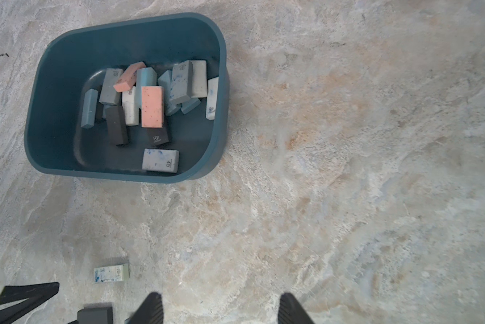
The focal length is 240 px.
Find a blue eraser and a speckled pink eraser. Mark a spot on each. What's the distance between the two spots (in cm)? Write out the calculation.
Blue eraser: pixel (91, 94), depth ≈ 31.3 cm
Speckled pink eraser: pixel (128, 79), depth ≈ 30.0 cm
Offset across the image ≈ 5.3 cm
Depth offset = 31.3 - 30.0 = 1.3 cm
Straight-line distance = sqrt(offset across the image^2 + depth offset^2) = sqrt(5.3^2 + 1.3^2) = 5.5 cm
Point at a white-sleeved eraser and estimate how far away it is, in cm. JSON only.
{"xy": [159, 160], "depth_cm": 29.3}
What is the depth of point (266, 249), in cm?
25.6
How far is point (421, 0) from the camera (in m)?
0.250
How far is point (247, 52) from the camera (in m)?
0.295
